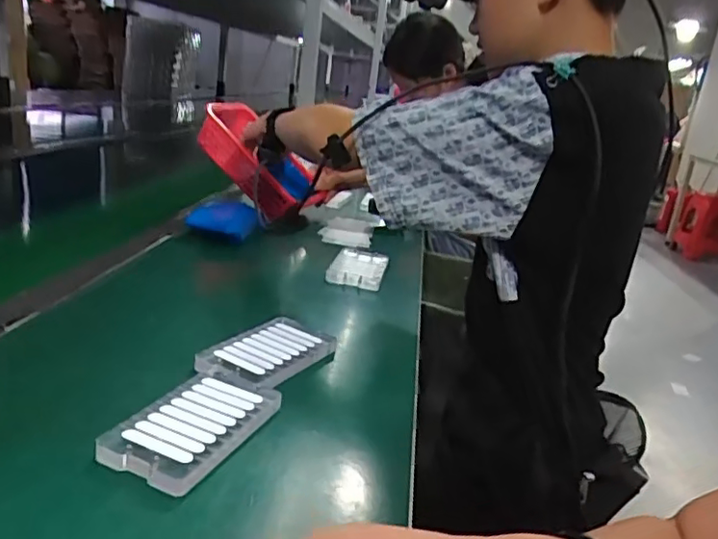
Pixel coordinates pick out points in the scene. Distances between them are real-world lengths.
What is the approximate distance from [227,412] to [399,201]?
0.325m

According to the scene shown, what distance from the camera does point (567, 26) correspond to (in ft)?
2.356

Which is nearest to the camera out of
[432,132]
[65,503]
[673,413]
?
[65,503]

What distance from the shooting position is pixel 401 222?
658 mm

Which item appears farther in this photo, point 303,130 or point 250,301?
point 303,130

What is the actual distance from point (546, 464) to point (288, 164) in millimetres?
601

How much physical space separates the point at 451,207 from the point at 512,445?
0.291m

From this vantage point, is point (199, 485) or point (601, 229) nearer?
point (199, 485)

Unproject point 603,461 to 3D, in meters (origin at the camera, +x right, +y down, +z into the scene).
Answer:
(0.297, 0.233, 0.725)

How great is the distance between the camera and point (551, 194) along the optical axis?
641mm

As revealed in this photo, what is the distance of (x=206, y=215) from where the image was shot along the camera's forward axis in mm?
848

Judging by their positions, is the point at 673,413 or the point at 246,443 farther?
the point at 673,413

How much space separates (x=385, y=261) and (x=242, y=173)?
30.2 centimetres

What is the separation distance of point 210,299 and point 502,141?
359 millimetres

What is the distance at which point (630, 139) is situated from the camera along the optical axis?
2.190 feet

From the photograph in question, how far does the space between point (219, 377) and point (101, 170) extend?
1174 mm

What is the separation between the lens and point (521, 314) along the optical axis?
69.3cm

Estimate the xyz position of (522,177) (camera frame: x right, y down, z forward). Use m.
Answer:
(0.171, -0.097, 0.629)

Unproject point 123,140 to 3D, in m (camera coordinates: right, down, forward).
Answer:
(-0.656, -0.361, 1.667)

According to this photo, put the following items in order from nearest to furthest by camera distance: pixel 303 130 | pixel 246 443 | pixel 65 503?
pixel 65 503, pixel 246 443, pixel 303 130

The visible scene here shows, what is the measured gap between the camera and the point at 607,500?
73.6cm

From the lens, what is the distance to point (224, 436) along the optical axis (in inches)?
15.39

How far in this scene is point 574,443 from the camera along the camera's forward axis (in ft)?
2.324
